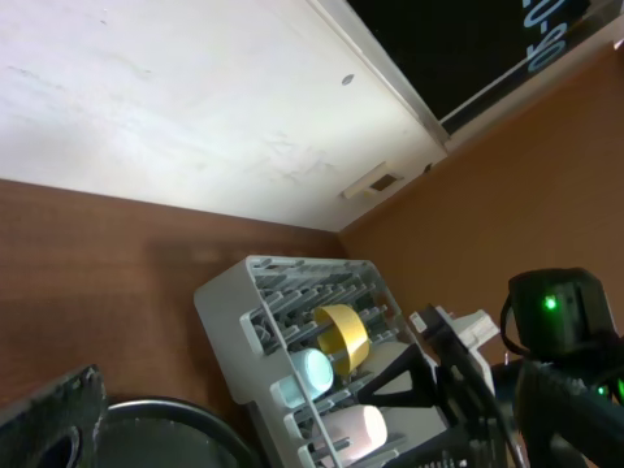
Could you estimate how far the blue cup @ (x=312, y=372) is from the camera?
about 53.7 cm

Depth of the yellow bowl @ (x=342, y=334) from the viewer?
about 65.2 cm

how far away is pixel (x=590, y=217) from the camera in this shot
about 89.3 cm

